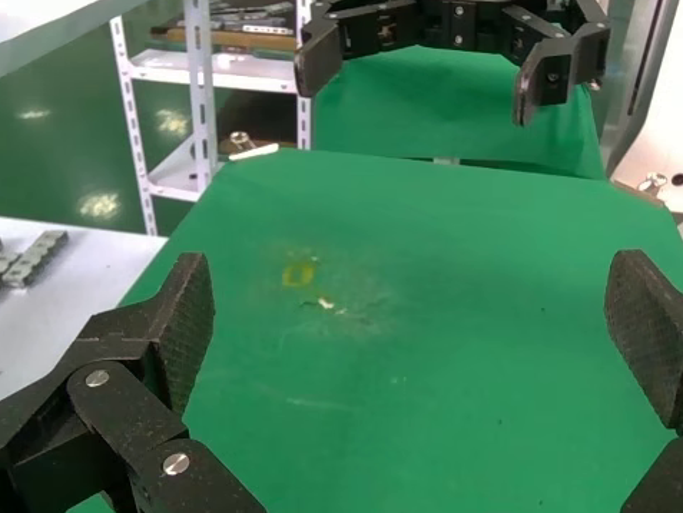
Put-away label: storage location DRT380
Prompt: What's the camera-distance offset of the spot at (246, 17) beyond the bare cloth at pixel (427, 308), in m? Tell me briefly.
Response: By about 0.983 metres.

Prompt: Find the depth of the spot at (362, 313). Use m. Tell me briefly.
Response: 0.614 metres or so.

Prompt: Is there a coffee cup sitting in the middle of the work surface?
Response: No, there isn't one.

Prompt: Estimate depth: the spot at (418, 469). Use m. Tell me briefly.
Response: Looks like 0.476 metres.

Prompt: I need to know which is nearer the camera, the spot at (251, 351) or the spot at (291, 2). Tell me briefly.
Response: The spot at (251, 351), it seems.

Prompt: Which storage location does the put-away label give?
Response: The label gives storage location DRT380.

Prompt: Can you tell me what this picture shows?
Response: Black robotic gripper fingers are held over a worn green surface, with white metal shelving and a shiny green floor in the background.

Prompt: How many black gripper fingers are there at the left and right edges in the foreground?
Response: There are two, one on each side.

